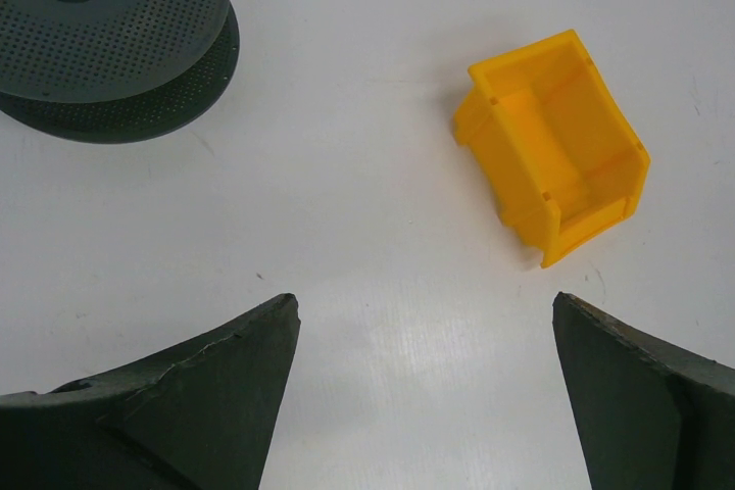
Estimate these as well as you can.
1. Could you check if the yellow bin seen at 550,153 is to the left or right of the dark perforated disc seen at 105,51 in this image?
Right.
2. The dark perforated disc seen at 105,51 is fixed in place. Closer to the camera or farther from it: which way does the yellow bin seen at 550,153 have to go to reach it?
Closer.
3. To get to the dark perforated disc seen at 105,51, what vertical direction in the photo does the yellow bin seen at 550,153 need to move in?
Up.
